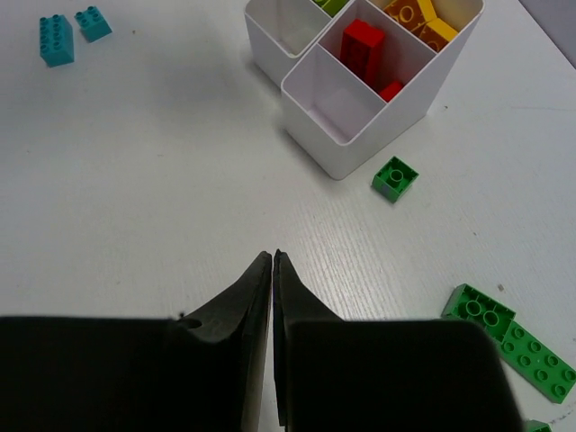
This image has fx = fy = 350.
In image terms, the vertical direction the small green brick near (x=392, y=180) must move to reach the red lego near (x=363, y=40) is up.
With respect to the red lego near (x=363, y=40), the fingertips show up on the left side of the frame.
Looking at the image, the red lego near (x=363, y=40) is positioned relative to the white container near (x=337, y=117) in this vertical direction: up.
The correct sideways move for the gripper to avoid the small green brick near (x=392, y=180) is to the left.
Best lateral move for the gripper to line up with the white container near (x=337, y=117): right.
